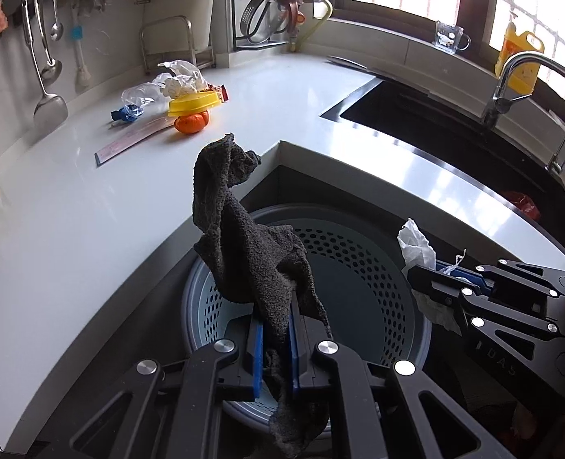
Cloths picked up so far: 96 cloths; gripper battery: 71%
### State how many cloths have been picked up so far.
96 cloths have been picked up so far.

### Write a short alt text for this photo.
Black robotic grippers hold a dark cloth over a round basin in a kitchen with a white counter.

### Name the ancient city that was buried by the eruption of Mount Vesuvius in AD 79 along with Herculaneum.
Pompeii

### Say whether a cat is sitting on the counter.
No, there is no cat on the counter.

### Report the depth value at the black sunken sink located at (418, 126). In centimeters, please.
The estimated depth of the black sunken sink located at (418, 126) from the camera is 57.5 cm.

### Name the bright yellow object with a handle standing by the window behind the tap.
A plastic bottle

